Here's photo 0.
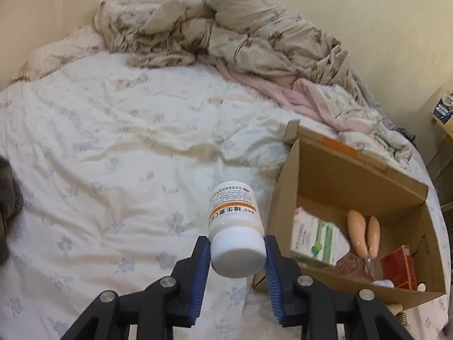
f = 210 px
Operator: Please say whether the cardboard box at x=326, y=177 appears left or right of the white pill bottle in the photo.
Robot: right
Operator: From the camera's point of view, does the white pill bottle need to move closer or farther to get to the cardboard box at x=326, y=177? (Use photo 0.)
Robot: farther
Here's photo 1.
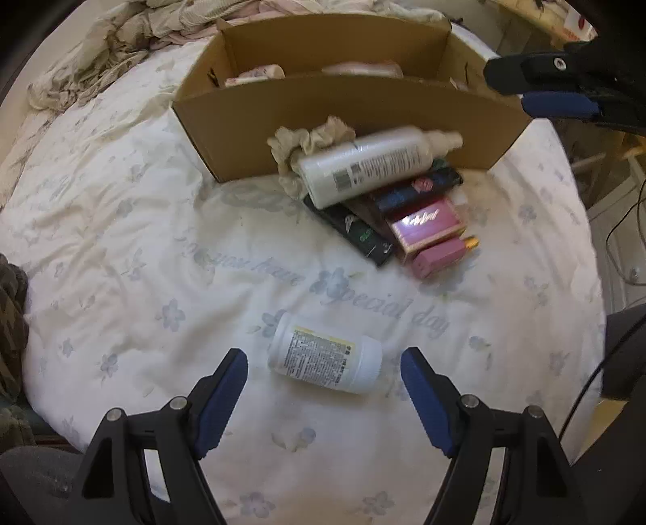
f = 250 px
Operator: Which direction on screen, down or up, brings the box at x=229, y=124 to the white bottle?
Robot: down
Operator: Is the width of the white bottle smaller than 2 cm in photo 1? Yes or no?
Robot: no
